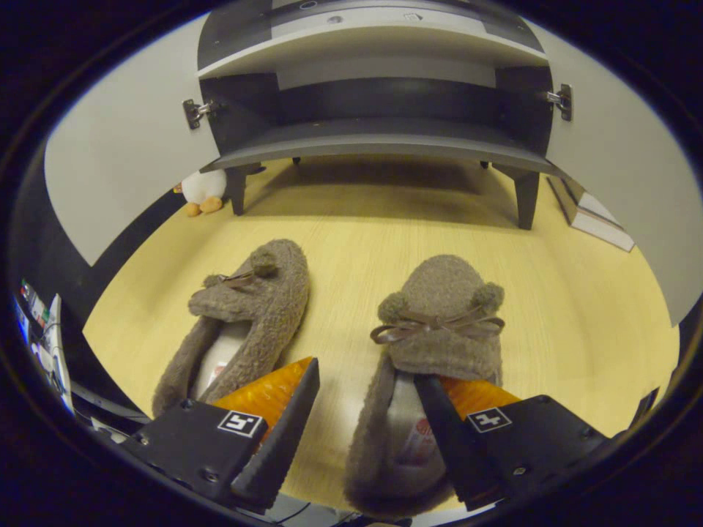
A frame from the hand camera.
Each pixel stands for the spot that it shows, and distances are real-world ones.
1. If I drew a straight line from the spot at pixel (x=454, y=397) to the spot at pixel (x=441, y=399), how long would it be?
~0.6cm
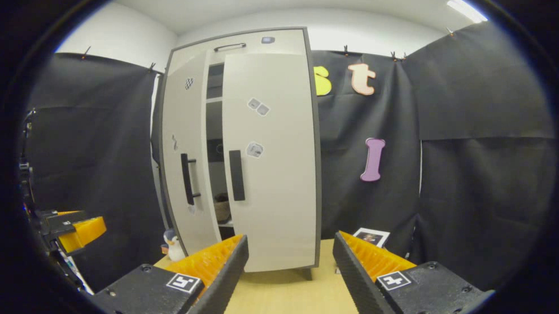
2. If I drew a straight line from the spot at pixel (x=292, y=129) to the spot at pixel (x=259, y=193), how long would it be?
~22.1cm
